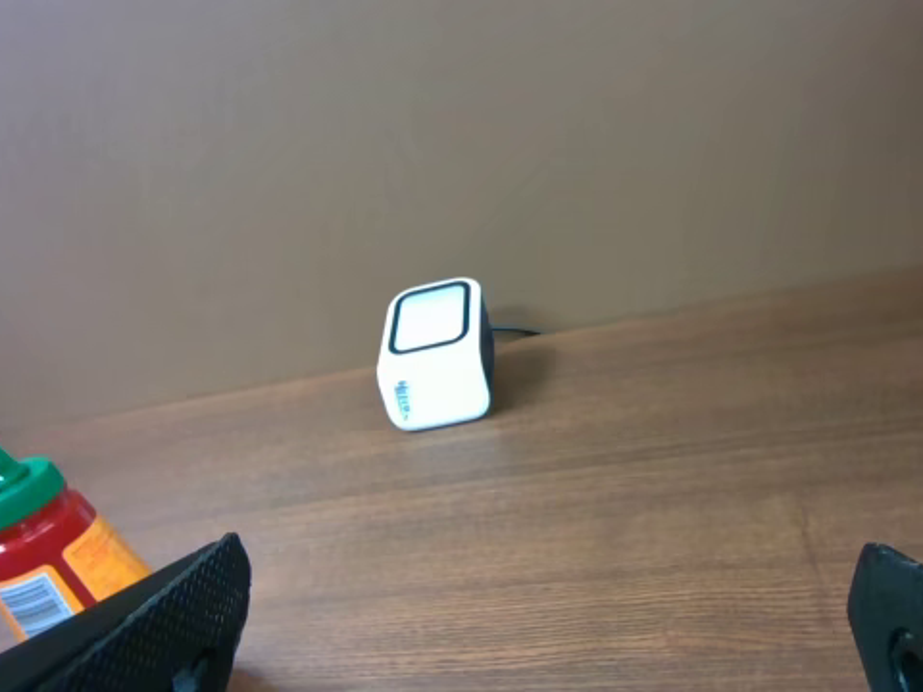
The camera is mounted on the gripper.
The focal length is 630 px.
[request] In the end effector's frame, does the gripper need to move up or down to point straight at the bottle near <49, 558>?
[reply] Down.
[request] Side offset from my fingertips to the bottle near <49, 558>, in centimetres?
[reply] 21.1 centimetres left.
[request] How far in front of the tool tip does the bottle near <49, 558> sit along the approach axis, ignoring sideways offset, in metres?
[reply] 0.125 metres.
